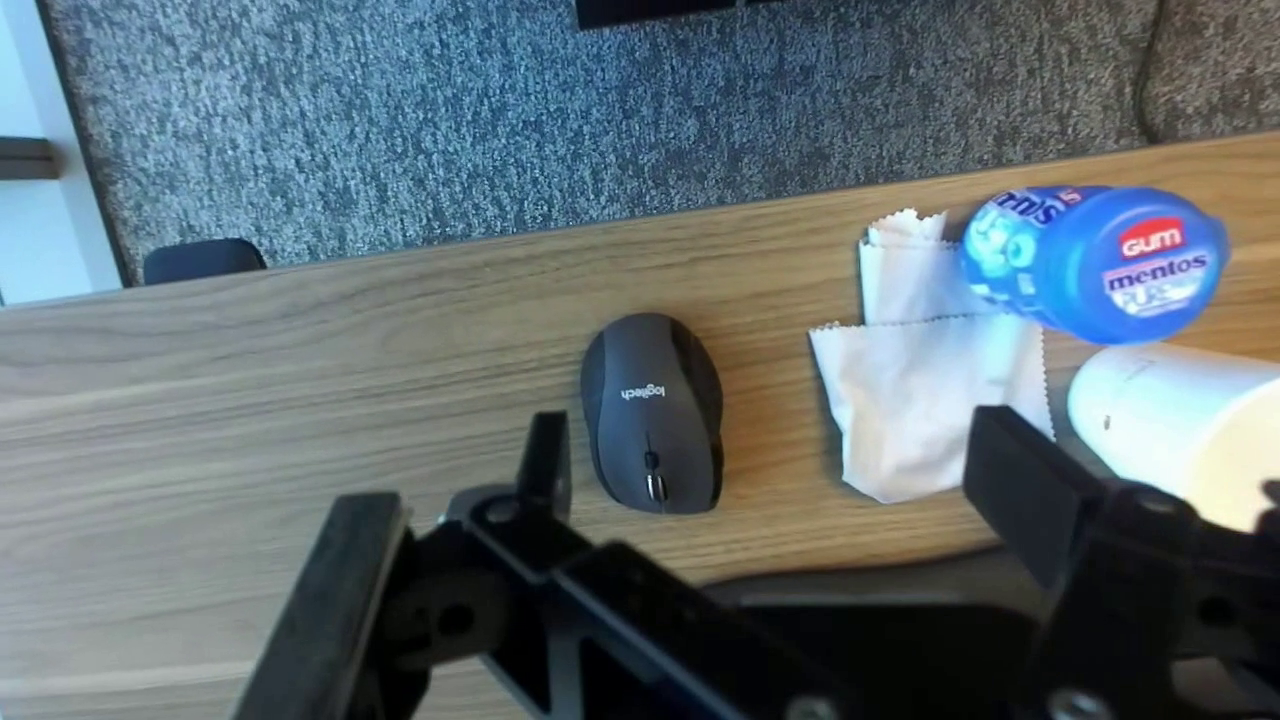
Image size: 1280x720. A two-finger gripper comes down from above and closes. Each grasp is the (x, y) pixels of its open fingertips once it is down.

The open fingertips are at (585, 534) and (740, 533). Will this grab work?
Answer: No

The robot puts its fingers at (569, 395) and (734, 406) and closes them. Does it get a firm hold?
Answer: Yes

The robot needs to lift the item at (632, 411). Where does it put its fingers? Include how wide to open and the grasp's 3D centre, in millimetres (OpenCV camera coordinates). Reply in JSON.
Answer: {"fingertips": [[563, 408], [742, 415]], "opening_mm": 90, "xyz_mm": [7, 26, 367]}

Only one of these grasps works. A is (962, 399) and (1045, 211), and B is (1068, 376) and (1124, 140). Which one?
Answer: B

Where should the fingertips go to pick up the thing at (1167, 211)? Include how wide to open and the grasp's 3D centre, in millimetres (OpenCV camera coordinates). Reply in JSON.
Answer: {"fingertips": [[1063, 360], [1132, 158]], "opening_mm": 78, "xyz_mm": [174, -37, 279]}

